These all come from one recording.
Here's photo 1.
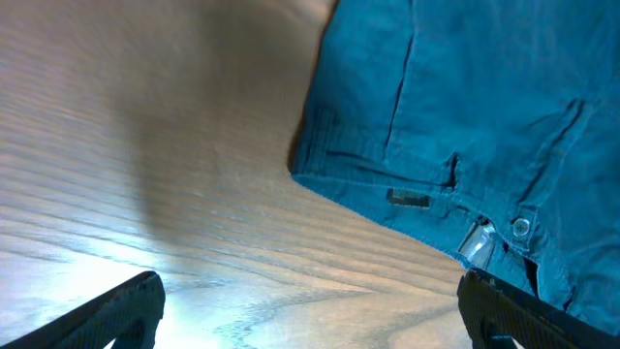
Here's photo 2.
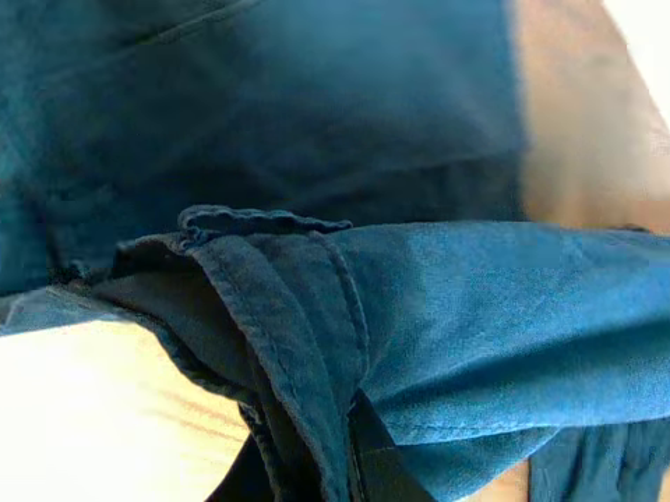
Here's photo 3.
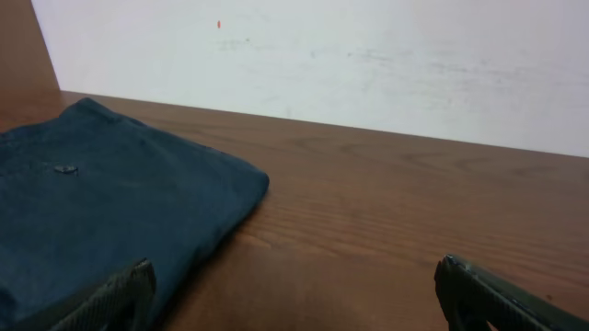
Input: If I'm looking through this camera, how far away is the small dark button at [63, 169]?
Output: 0.256 metres
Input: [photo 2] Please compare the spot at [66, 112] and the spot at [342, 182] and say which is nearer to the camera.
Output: the spot at [66, 112]
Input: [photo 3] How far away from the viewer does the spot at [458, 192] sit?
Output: 0.448 metres
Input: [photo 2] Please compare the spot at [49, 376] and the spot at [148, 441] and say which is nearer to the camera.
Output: the spot at [49, 376]
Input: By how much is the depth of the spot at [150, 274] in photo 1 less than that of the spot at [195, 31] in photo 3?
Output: 0.466 metres
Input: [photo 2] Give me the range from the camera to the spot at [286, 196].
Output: 0.328 metres
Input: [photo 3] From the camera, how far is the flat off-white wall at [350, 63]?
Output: 0.550 metres
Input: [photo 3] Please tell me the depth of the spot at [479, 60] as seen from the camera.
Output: 0.521 metres
